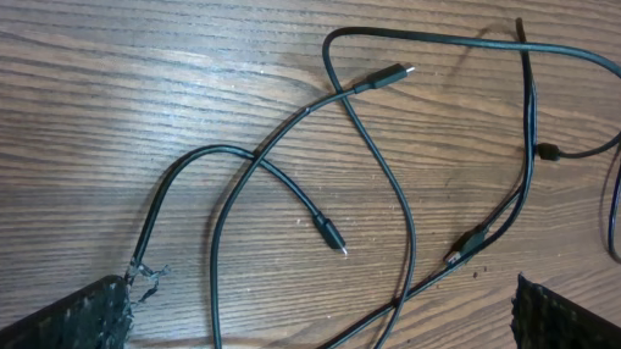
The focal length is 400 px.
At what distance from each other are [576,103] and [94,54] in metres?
0.401

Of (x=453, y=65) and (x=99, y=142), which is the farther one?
(x=453, y=65)

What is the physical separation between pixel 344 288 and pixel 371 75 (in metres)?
0.148

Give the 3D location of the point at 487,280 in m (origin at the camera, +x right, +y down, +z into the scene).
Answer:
(0.154, 0.092, 0.341)

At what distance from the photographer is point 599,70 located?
0.378 meters

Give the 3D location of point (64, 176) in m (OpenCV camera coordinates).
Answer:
(-0.120, 0.001, 0.197)

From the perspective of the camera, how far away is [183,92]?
0.216m

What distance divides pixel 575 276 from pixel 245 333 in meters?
0.348

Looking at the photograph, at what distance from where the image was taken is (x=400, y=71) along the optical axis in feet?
0.885

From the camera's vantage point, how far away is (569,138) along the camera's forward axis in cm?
36.9

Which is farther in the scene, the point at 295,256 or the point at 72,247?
the point at 295,256

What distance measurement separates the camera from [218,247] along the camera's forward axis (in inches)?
9.26

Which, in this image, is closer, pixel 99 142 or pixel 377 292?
pixel 99 142

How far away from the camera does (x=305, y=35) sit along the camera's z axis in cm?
24.1

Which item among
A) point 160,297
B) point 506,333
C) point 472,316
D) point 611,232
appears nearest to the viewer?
point 160,297

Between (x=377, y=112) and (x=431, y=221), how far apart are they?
0.098m

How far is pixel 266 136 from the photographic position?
0.239 meters

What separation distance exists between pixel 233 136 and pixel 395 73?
11.9 cm

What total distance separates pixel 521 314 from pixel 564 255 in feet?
1.190

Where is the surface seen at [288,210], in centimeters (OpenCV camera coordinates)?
(-1.4, 2.2, 25.1)

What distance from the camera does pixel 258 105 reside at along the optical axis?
0.234 m

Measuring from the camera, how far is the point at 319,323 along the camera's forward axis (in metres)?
0.272

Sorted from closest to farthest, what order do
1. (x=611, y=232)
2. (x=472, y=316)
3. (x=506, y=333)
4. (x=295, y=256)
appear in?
(x=295, y=256) < (x=472, y=316) < (x=506, y=333) < (x=611, y=232)
